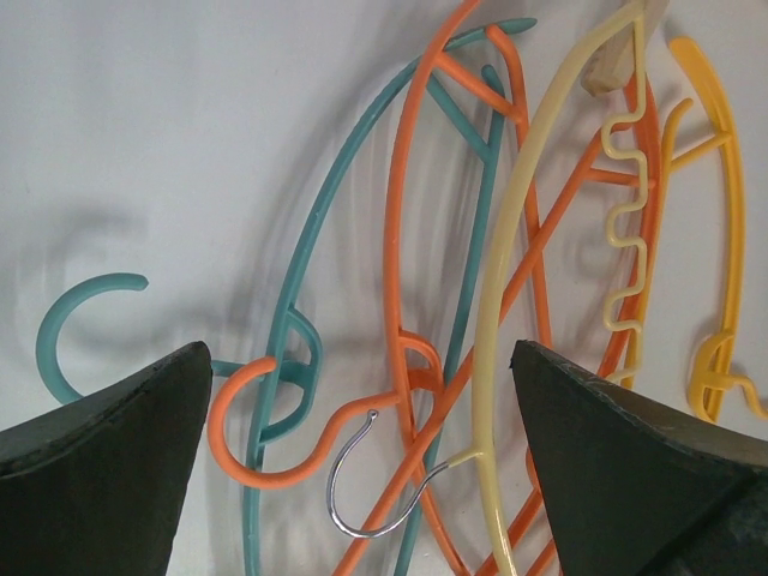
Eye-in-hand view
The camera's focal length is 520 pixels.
Operator: Relative to my fingertips, how far to the side is the metal hook @ (345, 528) in m?
Robot: About 0.009 m to the left, I think.
